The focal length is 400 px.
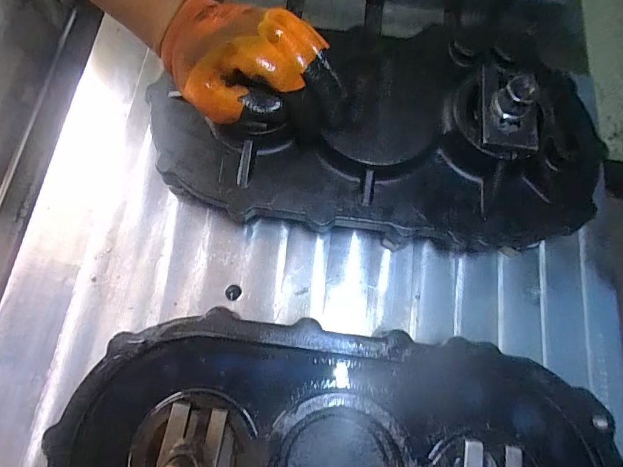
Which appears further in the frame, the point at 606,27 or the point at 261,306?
the point at 606,27

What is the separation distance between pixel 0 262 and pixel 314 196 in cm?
63.3

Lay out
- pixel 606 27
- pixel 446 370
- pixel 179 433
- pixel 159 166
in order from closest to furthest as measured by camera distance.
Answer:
1. pixel 179 433
2. pixel 446 370
3. pixel 159 166
4. pixel 606 27

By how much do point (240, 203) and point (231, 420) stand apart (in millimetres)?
169

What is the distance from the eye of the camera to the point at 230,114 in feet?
1.03

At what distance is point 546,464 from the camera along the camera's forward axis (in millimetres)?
304

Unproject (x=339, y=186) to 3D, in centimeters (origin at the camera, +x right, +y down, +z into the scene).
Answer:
(2.4, -4.0, 34.2)

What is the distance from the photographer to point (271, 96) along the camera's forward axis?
30.4 centimetres

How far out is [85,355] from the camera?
13.50 inches

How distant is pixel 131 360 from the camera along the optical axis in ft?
0.99

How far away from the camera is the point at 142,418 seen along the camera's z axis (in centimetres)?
29.5

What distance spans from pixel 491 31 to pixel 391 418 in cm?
45.9

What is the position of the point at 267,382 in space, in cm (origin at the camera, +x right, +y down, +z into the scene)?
(-3.3, 11.4, 30.7)

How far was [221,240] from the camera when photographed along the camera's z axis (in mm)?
376

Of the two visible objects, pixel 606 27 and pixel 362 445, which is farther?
pixel 606 27

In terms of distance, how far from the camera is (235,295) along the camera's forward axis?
1.196 ft

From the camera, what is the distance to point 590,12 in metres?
0.88

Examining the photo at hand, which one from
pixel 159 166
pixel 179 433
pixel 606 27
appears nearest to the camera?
pixel 179 433

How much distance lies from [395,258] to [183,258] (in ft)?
0.65

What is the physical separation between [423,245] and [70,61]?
0.80 metres

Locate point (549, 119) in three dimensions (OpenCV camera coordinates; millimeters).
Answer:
(199, -96, 337)

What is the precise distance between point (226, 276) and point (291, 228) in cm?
7.4

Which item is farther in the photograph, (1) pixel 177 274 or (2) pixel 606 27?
(2) pixel 606 27
